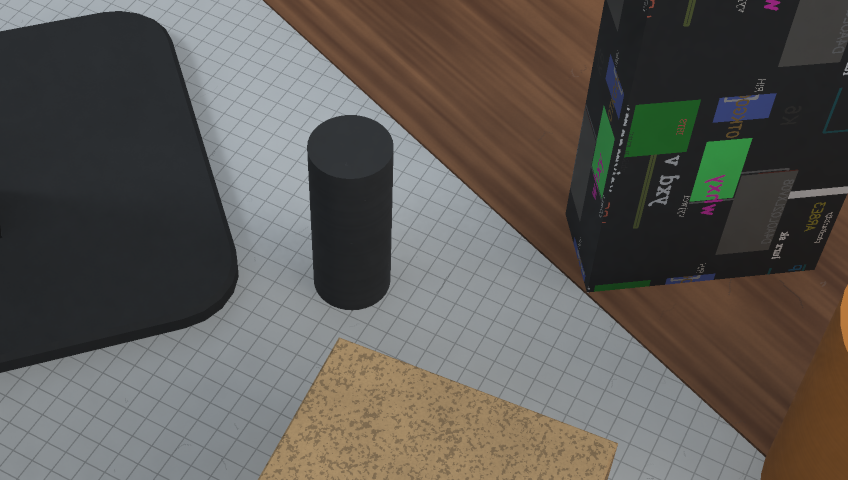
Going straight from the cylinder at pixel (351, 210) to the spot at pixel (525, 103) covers 14.1 cm.
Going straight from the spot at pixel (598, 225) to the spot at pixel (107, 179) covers 19.2 cm.
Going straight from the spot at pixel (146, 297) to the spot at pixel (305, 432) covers 10.8 cm.
